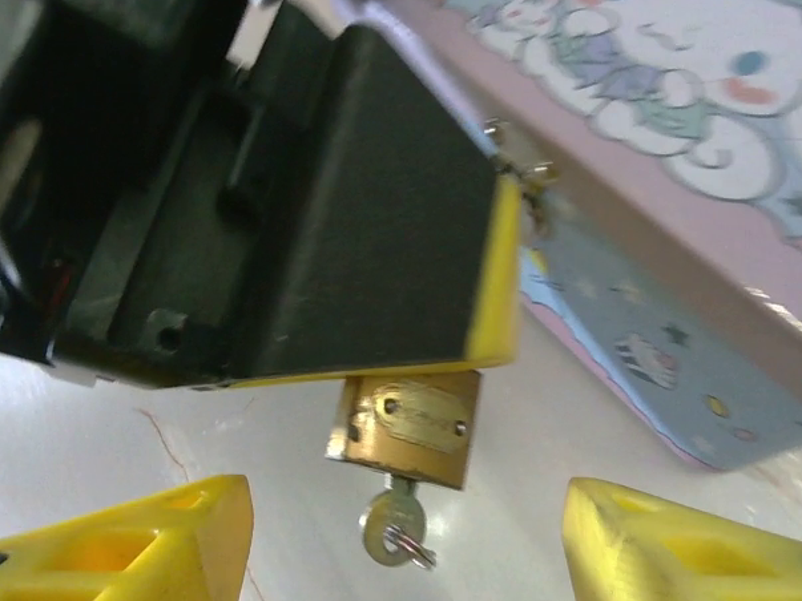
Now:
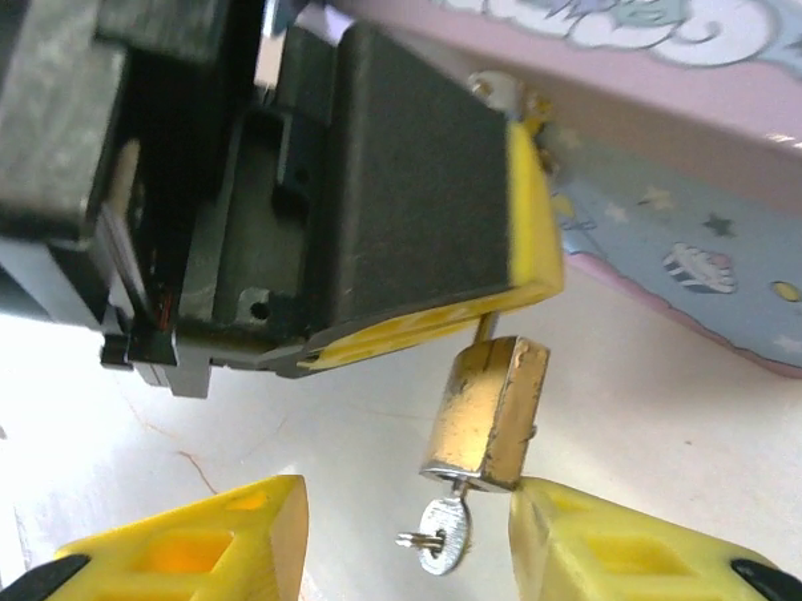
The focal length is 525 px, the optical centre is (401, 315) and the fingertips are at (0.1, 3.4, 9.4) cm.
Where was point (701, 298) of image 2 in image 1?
[640, 382]
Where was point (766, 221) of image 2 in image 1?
[719, 347]
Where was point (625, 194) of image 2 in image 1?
[601, 276]
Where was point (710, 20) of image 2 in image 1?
[724, 148]
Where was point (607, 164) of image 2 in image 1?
[593, 245]
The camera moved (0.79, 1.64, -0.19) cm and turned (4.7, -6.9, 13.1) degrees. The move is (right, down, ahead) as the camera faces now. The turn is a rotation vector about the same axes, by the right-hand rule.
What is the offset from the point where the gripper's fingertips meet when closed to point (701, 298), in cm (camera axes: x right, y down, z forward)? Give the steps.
Same point in image 1: (640, 382)
Lens distortion: small
Without the rotation = (640, 382) rotated by (-4.7, 6.9, -13.1) degrees = (739, 364)
Parallax in y = 364 - 298 = 66 px
Pixels from centre = 364 - 315 = 49 px
Depth = (focal length · move down - pixels from centre · move ahead) / parallax = (525 · 1.64 - 49 · (-0.19)) / 66 = (861 - (-9.31)) / 66 = 870.31 / 66 = 13.2 cm
Right of the camera = (x - centre x) · depth / focal length = (701 - 401) · 13.2 / 525 = 7.5 cm
Down from the camera = (y - centre y) · depth / focal length = (298 - 315) · 13.2 / 525 = -0.4 cm
Offset = (right, down, depth) - fingertips = (7.5, -0.4, 13.2) - (0.1, 3.4, 9.4) = (7.4, -3.8, 3.8) cm
Would the fingertips close on that exact spot? no
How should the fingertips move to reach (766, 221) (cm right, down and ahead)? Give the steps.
Same point in image 1: (719, 347)
Lens distortion: small
Without the rotation = (719, 347) rotated by (-4.7, 6.9, -13.1) degrees = (817, 307)
Parallax in y = 307 - 221 = 86 px
Pixels from centre = 307 - 315 = -8 px
Depth = (focal length · move down - pixels from centre · move ahead) / parallax = (525 · 1.64 - (-8) · (-0.19)) / 86 = (861 - 1.52) / 86 = 859.48 / 86 = 10.0 cm
Right of the camera = (x - centre x) · depth / focal length = (766 - 401) · 10.0 / 525 = 7.0 cm
Down from the camera = (y - centre y) · depth / focal length = (221 - 315) · 10.0 / 525 = -1.8 cm
Offset = (right, down, depth) - fingertips = (7.0, -1.8, 10.0) - (0.1, 3.4, 9.4) = (6.9, -5.2, 0.6) cm
Would the fingertips close on that exact spot? no
